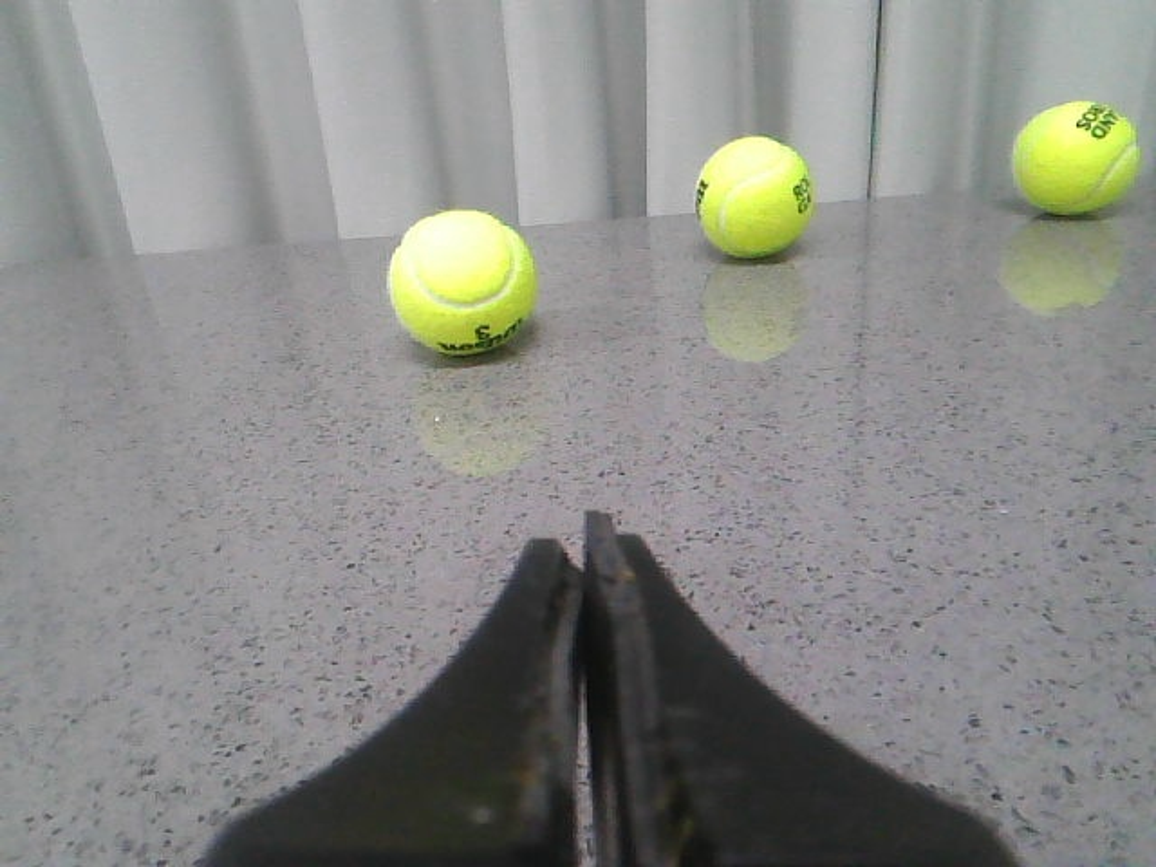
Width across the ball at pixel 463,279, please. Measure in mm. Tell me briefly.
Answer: Width-wise, the ball at pixel 463,279 comes in at 66 millimeters.
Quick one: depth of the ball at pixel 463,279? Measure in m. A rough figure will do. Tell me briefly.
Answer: From the lens, the ball at pixel 463,279 is about 0.39 meters away.
